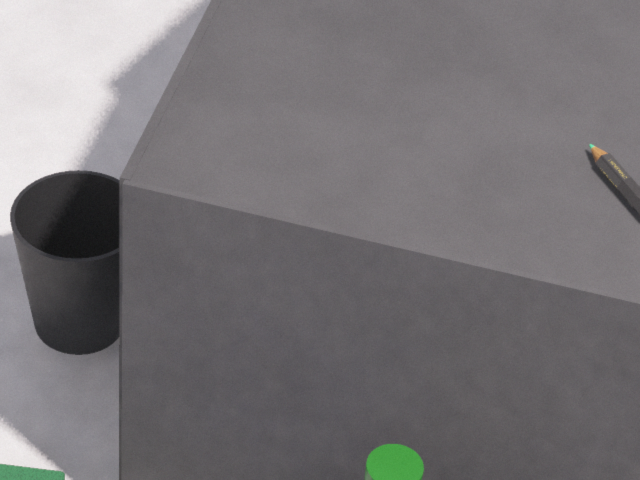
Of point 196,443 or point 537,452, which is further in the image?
point 196,443

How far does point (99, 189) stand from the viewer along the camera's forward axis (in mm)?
1312

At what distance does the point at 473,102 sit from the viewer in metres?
1.100

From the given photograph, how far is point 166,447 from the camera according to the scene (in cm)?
116.5

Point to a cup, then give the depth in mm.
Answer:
[71, 285], 1265 mm

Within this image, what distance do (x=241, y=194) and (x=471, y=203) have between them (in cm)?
12.1

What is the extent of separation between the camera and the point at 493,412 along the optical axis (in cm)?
107.4

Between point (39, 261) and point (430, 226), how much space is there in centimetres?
33.0

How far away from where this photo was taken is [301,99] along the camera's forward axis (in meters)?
1.091

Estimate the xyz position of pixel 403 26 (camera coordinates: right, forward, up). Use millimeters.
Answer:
(48, 1146, 124)

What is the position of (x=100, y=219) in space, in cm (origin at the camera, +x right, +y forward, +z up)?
(-14.7, 132.6, 1.4)

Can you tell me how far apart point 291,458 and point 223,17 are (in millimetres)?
257

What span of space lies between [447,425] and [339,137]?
17.0 cm

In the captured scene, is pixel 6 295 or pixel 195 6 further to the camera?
pixel 195 6

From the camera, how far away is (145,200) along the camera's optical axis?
1.035m

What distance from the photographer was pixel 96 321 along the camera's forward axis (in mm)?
1300

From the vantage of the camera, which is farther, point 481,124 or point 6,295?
point 6,295

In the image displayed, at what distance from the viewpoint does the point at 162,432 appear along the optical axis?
45.55 inches
